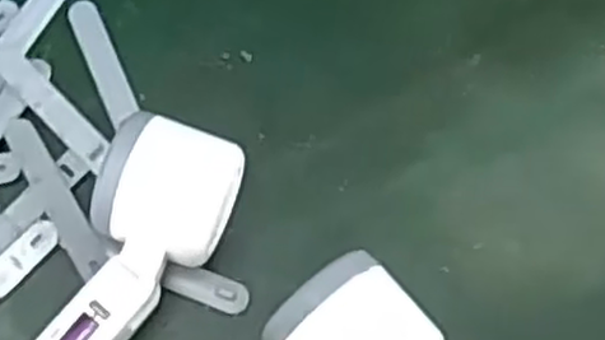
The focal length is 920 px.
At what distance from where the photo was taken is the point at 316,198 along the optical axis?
1.472 feet

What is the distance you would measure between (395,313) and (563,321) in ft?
0.283

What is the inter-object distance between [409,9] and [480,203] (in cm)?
10.9

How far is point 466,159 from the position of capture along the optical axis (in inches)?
18.09

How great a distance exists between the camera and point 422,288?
16.96 inches

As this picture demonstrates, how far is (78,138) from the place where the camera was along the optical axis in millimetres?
443

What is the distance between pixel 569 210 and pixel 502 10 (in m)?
0.109

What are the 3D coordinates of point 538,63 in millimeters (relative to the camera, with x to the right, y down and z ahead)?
(115, -53, 480)

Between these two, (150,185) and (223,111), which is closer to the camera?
(150,185)

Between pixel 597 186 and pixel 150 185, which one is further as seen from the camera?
pixel 597 186

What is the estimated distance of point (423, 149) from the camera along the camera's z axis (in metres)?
0.461

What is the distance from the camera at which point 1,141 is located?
436 mm

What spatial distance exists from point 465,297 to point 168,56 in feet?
0.612

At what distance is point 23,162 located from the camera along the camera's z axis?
0.434 meters

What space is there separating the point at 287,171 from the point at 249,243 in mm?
41

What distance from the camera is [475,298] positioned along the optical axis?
42.9cm

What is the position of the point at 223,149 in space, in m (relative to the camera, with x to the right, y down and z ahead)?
(-0.035, -0.009, 0.411)

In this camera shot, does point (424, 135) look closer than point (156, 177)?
No

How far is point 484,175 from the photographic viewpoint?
45.7 cm

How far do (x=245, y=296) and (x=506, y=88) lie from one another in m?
0.167

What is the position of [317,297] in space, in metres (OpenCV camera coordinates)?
(0.006, 0.053, 0.384)
